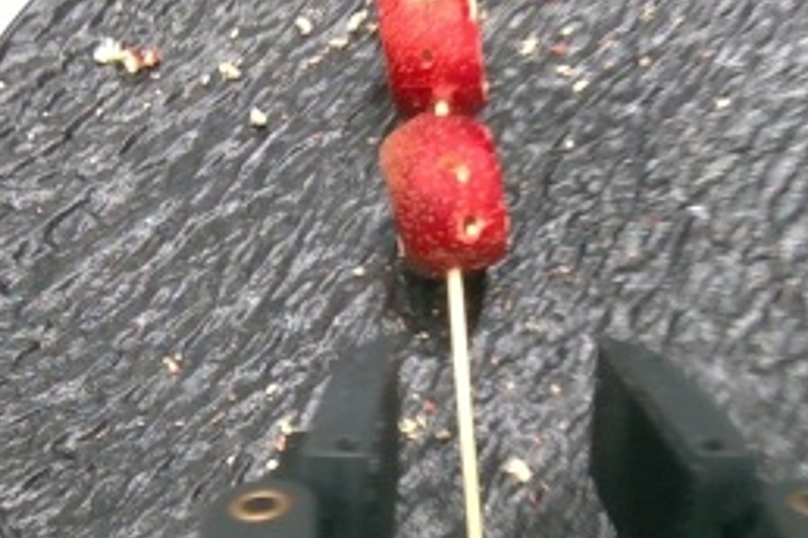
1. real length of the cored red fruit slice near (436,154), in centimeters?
2.9
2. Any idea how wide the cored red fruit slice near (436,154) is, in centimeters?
1.8
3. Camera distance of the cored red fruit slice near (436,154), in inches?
4.3
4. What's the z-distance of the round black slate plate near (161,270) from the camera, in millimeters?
136
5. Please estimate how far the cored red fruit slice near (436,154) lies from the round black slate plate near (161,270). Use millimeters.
63
